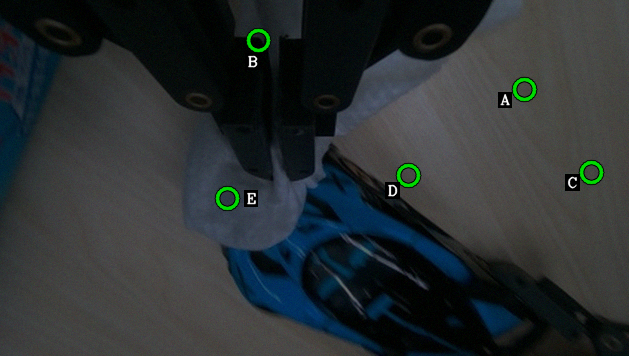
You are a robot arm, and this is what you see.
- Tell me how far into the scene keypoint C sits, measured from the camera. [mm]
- Approximately 151 mm.
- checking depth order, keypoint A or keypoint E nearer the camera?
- Keypoint E is closest.
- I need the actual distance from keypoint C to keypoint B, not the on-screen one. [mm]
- 165 mm or so.
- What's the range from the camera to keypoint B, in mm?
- Approximately 75 mm.
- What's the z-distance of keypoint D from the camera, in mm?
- 138 mm from the camera.
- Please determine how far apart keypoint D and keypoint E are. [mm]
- approx 79 mm
